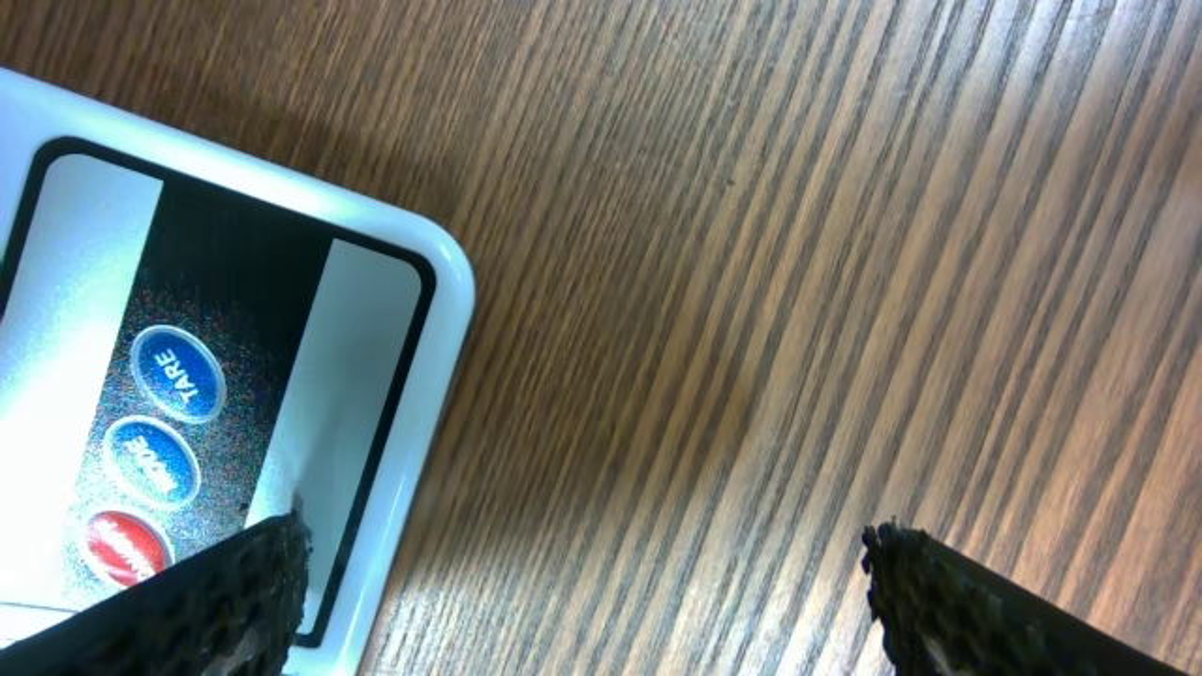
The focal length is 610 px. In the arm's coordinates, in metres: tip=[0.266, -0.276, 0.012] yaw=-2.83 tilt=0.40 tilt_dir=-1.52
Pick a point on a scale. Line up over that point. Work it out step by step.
Scale: pixel (235, 303)
Where the gripper would land: (583, 500)
Gap right in the picture ≈ -0.054 m
Gap up in the picture ≈ 0.040 m
Picture right, in the arm's axes = (cos(yaw), sin(yaw)) = (cos(-2.83), sin(-2.83)) = (-0.952, -0.307)
Picture up, in the arm's axes = (-sin(yaw), cos(yaw)) = (0.307, -0.952)
Move = gap right × picture right + gap up × picture up = -0.054 × (-0.952, -0.307) + 0.040 × (0.307, -0.952) = (0.064, -0.022) m
New position = tip + move = (0.266, -0.276) + (0.064, -0.022) = (0.330, -0.298) m
Length of the move = √(0.064² + (-0.022)²) = 0.068 m
Lined up before moving (within 0.02 m)? 0.068 ≥ 0.02, so no
